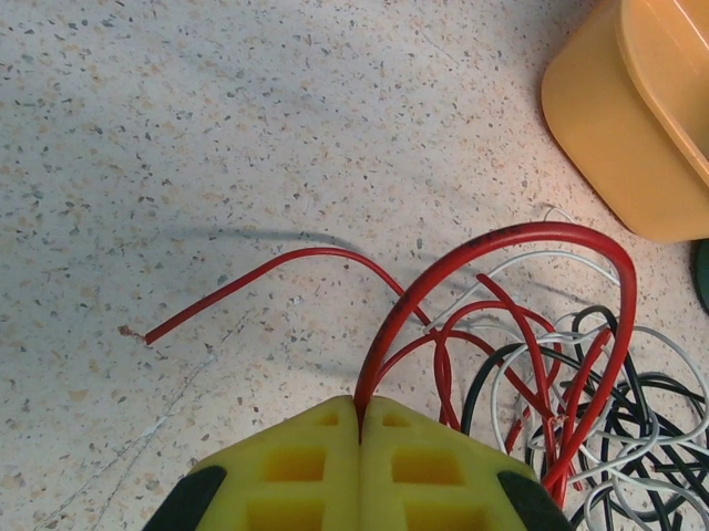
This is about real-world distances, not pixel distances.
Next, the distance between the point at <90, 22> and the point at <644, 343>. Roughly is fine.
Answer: The real-world distance between the point at <90, 22> and the point at <644, 343> is approximately 33 centimetres.
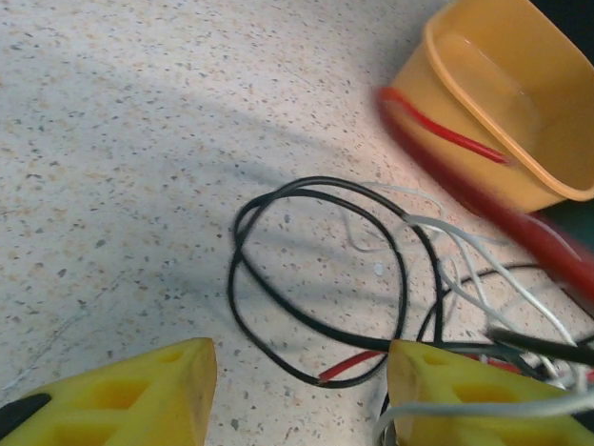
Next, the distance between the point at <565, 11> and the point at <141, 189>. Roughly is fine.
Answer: The real-world distance between the point at <565, 11> and the point at <141, 189> is approximately 60 centimetres.
